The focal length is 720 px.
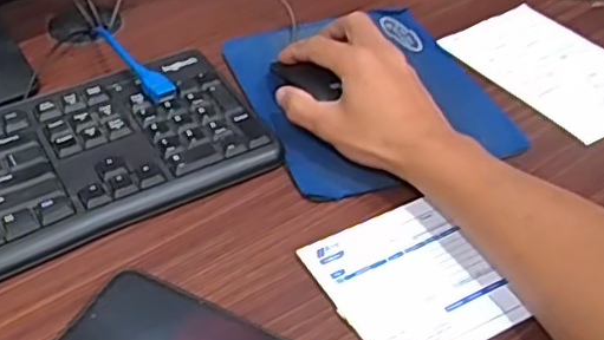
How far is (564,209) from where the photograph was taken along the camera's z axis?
0.42 metres

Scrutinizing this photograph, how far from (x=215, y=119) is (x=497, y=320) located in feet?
0.78

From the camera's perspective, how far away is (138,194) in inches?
18.50

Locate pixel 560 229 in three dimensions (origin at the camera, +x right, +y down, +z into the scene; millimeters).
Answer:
(139, 33, 405)

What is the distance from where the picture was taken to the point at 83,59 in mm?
613

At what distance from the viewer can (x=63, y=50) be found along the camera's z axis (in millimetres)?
619

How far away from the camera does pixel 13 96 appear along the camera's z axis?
55.9cm

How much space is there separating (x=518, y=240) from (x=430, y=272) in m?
0.06

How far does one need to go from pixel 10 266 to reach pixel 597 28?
568 millimetres

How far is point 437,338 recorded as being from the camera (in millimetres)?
412

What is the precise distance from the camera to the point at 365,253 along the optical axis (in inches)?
17.97

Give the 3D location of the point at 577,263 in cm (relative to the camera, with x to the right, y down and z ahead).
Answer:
(14.3, 5.0, 39.2)

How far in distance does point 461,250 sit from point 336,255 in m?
0.08

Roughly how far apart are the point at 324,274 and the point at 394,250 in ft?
0.16

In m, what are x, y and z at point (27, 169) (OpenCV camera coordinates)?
(-0.188, 0.000, 0.478)

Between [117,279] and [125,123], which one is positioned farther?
[125,123]

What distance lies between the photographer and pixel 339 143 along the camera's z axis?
496mm

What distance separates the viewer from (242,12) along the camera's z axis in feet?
2.17

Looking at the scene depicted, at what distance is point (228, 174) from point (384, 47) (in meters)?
0.14
